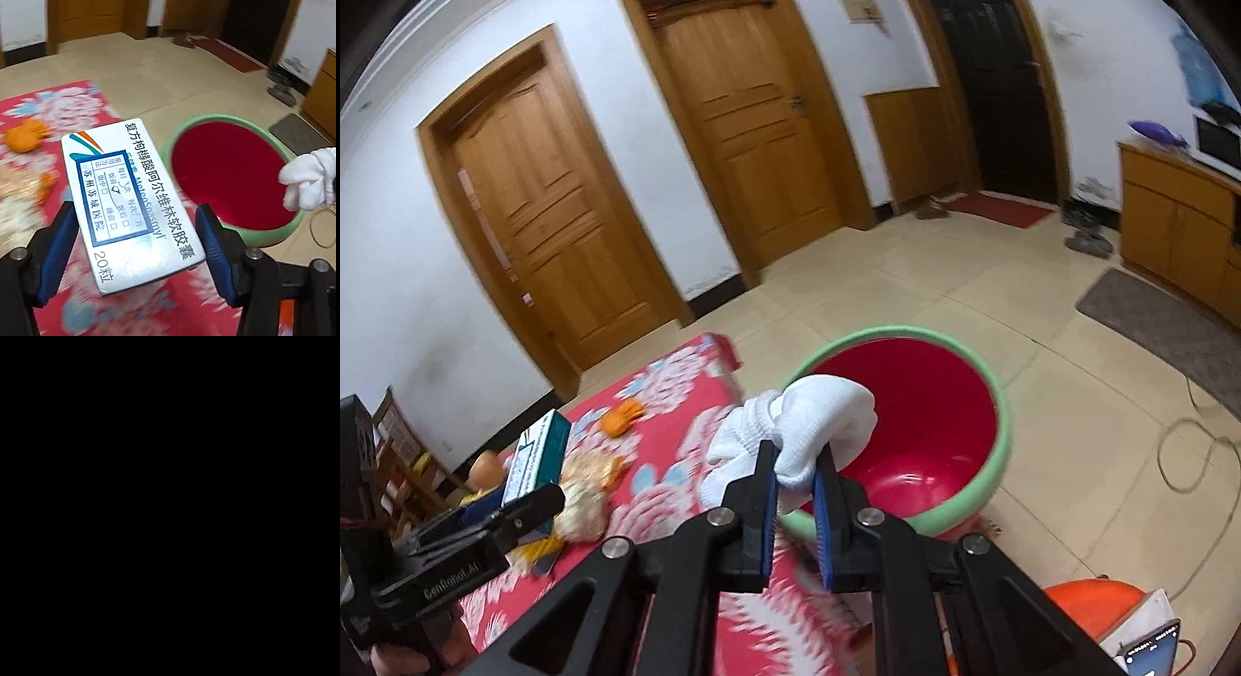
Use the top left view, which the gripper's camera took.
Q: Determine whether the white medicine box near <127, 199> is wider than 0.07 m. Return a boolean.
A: False
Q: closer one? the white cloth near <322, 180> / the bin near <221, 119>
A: The white cloth
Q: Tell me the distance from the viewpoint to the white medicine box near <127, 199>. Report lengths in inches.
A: 4.3 in
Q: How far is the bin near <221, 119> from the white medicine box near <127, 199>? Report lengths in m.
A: 0.350 m
